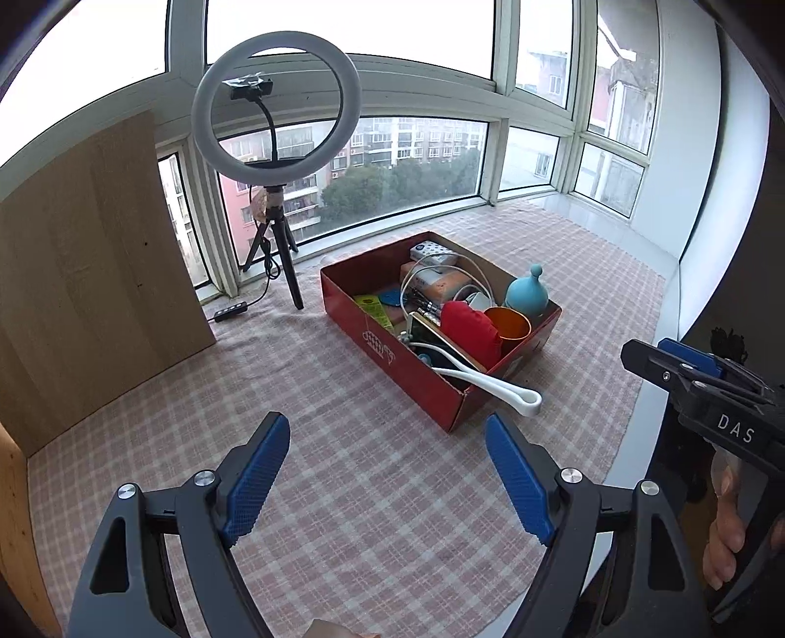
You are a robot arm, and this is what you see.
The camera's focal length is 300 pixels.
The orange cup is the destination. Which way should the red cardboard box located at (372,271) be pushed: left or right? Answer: right
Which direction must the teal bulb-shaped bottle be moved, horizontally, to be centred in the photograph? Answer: left
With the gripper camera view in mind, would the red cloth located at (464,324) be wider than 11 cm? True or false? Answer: false
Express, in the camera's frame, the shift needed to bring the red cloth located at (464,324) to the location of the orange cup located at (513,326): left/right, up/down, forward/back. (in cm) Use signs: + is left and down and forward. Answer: [-8.7, 0.1, 4.5]
